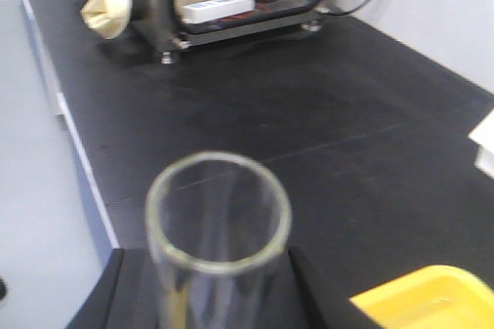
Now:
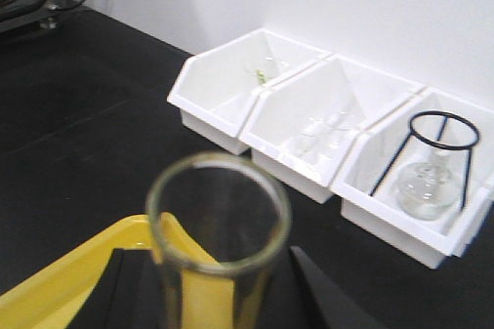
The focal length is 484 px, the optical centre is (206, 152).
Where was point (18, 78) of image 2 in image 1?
[285, 78]
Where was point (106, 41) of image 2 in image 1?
[373, 53]
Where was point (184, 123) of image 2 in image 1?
[478, 165]
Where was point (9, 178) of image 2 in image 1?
[288, 182]
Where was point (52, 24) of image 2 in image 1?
[314, 27]
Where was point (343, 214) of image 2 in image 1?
out of view
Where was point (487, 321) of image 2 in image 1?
out of view
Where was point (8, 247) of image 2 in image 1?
hidden
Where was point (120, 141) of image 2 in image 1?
[402, 168]
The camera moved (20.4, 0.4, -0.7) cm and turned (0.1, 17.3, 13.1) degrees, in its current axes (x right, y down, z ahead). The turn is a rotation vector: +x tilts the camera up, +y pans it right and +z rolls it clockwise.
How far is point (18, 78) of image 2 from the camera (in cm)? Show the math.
Same point in image 1: (285, 78)
Lens distortion: small
Corrected for the turn = (285, 78) rotated by (-0.1, -17.3, -13.1) degrees = (120, 79)
Disparity in x = 120 - 18 = 102 px
Pixels from centre = 120 - 206 = -86 px
Depth = (focal length * move right - pixels from centre * move ahead) / disparity = (484 * 20.4 - (-86) * (-0.7)) / 102 = (9873.6 - 60.2) / 102 = 9813.4 / 102 = 96.2 cm
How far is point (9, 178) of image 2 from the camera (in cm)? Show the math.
Same point in image 1: (288, 182)
Lens distortion: small
Corrected for the turn = (288, 182) rotated by (-0.1, -17.3, -13.1) degrees = (147, 180)
Disparity in x = 147 - 9 = 138 px
Pixels from centre = 147 - 206 = -59 px
Depth = (focal length * move right - pixels from centre * move ahead) / disparity = (484 * 20.4 - (-59) * (-0.7)) / 138 = (9873.6 - 41.3) / 138 = 9832.3 / 138 = 71.2 cm
